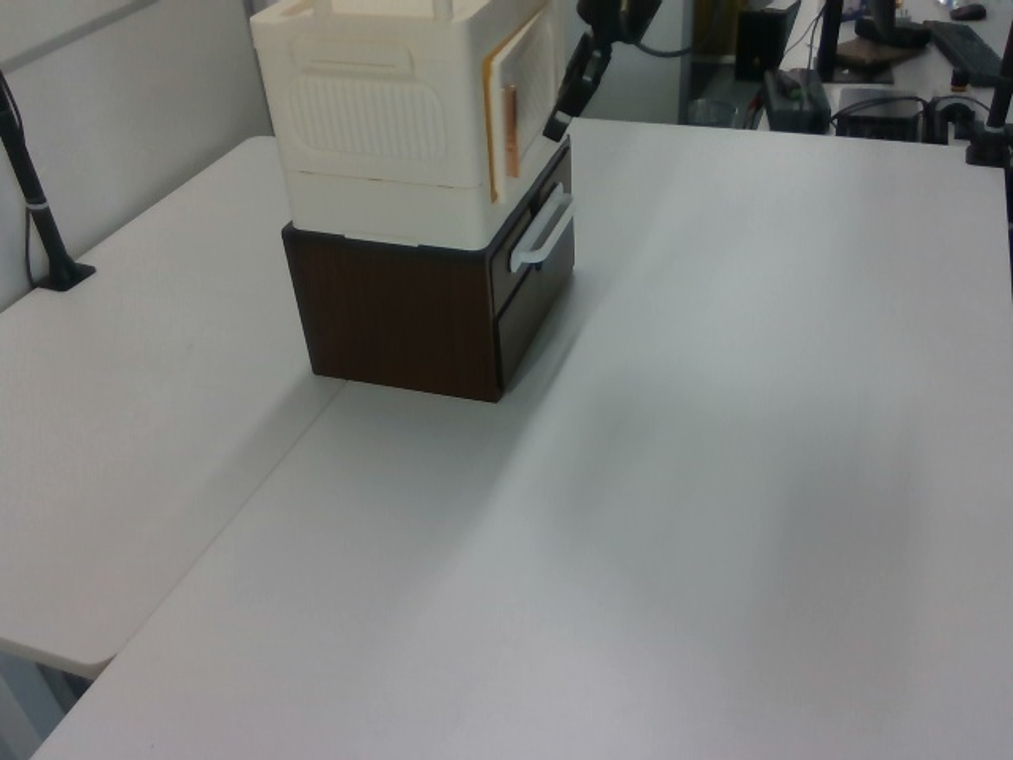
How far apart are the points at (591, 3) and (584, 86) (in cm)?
7.8
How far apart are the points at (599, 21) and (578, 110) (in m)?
0.09
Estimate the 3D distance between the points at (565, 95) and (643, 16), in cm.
10.7
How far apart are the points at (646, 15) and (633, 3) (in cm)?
2.1
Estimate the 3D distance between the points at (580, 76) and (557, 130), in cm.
9.0
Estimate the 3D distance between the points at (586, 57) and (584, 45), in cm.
2.3
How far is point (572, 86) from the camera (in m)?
0.97
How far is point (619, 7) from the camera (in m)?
0.94
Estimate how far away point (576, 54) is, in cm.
99.1
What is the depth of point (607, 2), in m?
0.94
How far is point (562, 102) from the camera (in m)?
1.00
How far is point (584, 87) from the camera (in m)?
0.97
